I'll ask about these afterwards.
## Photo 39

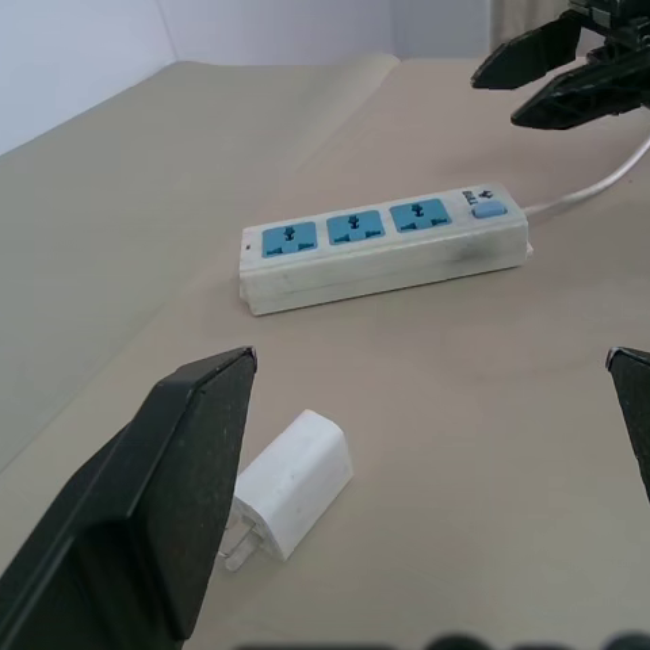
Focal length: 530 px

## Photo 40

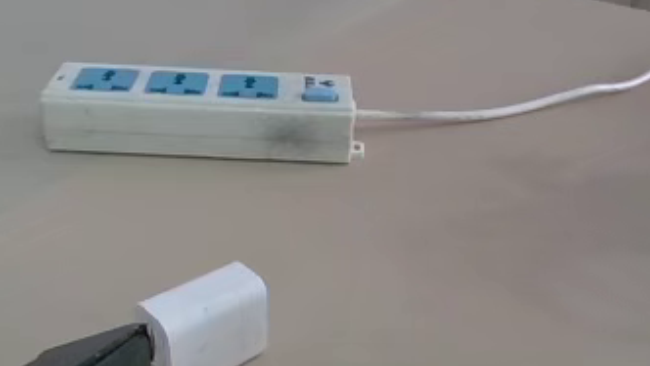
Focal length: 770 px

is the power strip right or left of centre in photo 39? right
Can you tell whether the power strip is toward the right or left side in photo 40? left
